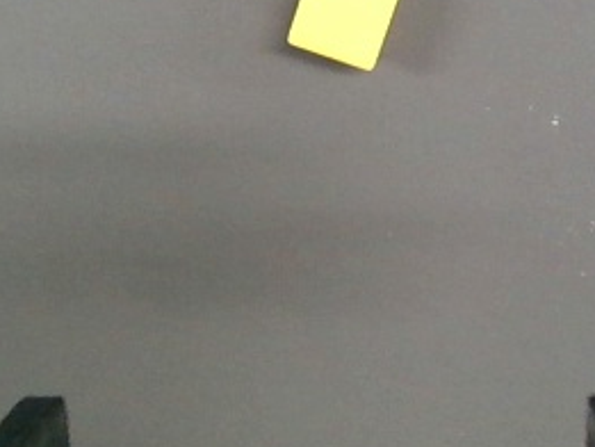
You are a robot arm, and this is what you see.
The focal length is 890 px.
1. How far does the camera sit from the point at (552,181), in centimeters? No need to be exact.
It's about 55 centimeters away.
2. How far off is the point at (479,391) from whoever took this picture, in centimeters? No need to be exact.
About 61 centimeters.
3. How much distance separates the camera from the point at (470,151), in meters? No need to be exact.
Somewhere near 0.55 meters.
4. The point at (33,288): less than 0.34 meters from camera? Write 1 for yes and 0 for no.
0
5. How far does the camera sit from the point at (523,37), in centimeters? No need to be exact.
52 centimeters or so.
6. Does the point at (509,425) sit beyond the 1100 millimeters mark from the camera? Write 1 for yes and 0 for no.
0
